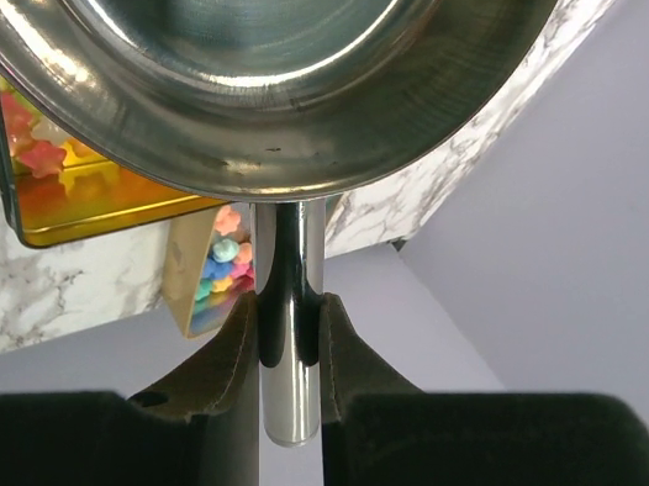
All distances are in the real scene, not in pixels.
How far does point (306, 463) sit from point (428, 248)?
15.16 inches

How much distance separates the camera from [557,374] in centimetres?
63.4

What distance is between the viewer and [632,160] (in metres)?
0.534

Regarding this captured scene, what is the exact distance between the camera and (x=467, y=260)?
0.707 metres

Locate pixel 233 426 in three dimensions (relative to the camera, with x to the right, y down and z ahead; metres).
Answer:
(-0.014, 0.028, 0.074)

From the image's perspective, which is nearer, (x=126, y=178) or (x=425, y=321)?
(x=126, y=178)

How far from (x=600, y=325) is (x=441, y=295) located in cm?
22.5

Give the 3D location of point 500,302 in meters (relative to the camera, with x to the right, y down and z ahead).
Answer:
(0.245, 0.083, 0.680)

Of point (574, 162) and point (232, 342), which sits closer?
point (232, 342)

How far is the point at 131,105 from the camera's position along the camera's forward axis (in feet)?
0.336

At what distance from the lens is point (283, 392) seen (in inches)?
5.18

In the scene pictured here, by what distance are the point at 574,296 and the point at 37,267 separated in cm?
57.9

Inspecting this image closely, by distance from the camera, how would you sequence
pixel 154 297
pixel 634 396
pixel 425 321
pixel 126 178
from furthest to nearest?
pixel 425 321
pixel 634 396
pixel 154 297
pixel 126 178

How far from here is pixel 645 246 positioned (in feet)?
1.763

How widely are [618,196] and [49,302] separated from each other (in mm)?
580

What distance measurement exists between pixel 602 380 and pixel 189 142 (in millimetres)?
640

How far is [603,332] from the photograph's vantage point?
1.916 ft

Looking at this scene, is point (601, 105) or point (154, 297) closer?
point (154, 297)

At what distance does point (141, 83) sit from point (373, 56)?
0.056 metres

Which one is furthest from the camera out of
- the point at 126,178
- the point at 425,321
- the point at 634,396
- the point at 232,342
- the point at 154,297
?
the point at 425,321

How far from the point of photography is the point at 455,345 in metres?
0.709

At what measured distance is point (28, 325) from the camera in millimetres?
361

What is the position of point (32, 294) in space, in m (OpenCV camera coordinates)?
(-0.207, 0.036, 0.336)
